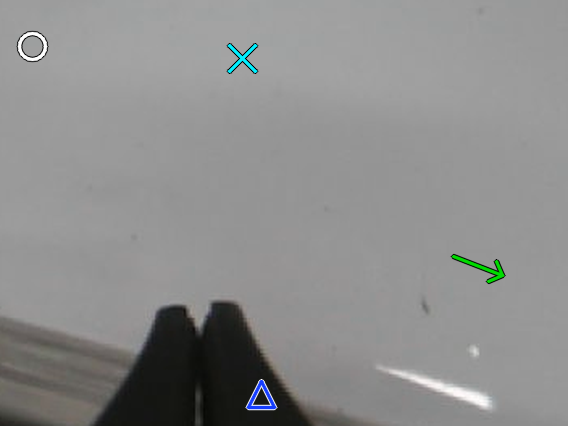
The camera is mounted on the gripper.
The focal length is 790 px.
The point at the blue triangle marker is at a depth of 90 mm.
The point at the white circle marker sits 186 mm from the camera.
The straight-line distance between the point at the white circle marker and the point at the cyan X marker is 52 mm.
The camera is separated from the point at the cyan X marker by 184 mm.
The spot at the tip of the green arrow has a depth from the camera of 179 mm.
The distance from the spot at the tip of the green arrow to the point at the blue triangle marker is 102 mm.
